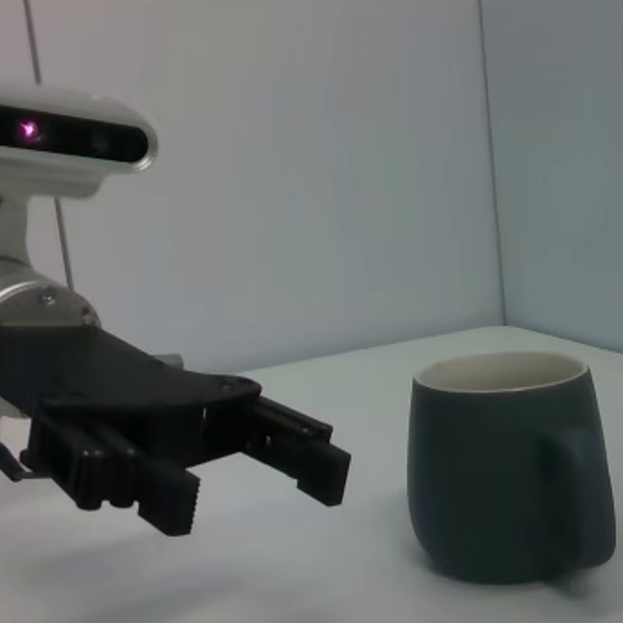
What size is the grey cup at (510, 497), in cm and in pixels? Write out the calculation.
Actual size ~ 11.0 cm
Edges: (496, 354), (519, 583)
Size in pixels = sqrt((519 - 496)**2 + (583 - 354)**2) = 230 px
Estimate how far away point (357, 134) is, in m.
0.959
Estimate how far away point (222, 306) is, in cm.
92.4
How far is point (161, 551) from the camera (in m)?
0.547
